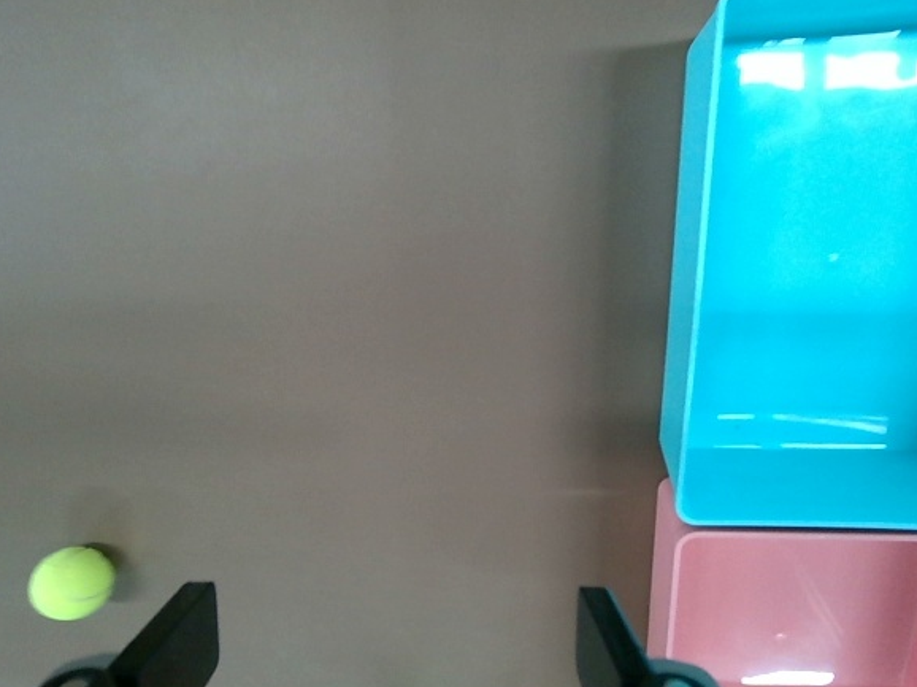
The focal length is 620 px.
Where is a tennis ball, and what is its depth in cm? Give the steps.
Position in the image: (70, 584)
Opposite edges: (72, 548), (72, 619)
Size in the image = 619 − 548 = 71 px
True size ≈ 6.3 cm
Distance = focal length × true size ÷ size in the image = 620 × 6.3 ÷ 71 = 55.0 cm
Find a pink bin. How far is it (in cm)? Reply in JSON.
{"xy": [786, 613], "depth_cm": 53.1}
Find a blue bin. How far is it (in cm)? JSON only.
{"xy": [805, 405], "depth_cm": 48.0}
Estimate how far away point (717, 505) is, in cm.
42.6
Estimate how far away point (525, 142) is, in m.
0.445
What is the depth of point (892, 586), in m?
0.510
